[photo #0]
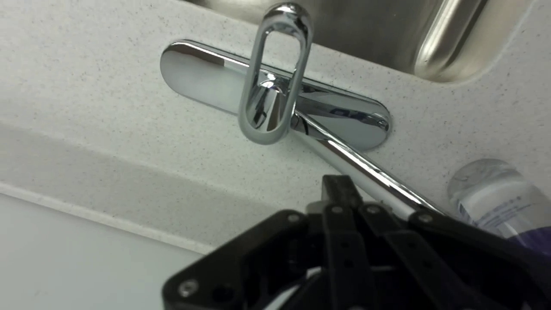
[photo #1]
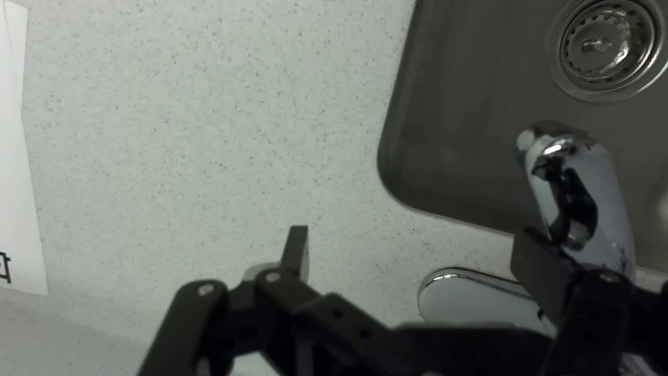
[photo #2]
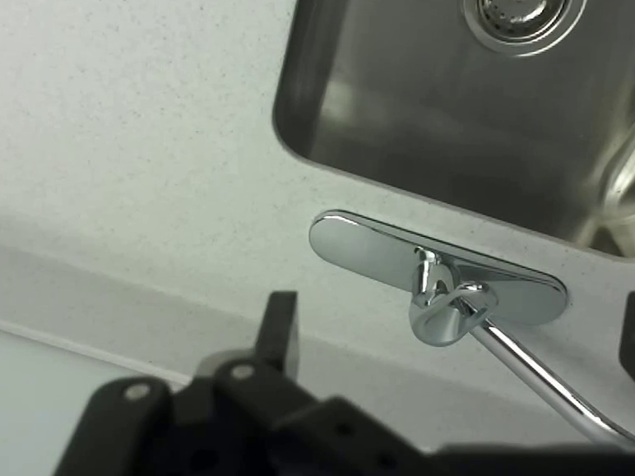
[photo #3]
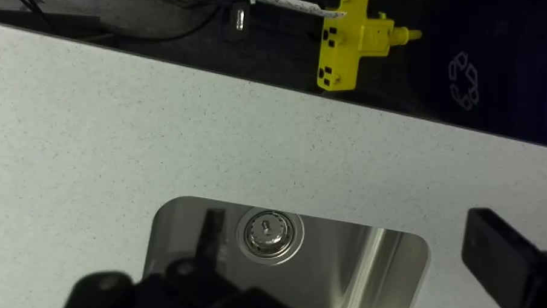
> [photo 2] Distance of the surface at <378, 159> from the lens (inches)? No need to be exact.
26 in, roughly.
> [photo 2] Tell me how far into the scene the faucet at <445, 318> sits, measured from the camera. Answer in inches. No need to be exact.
19 in.
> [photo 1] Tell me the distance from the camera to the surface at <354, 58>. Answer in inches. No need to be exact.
Roughly 10 in.
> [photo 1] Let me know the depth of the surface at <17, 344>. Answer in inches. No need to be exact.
It's 14 in away.
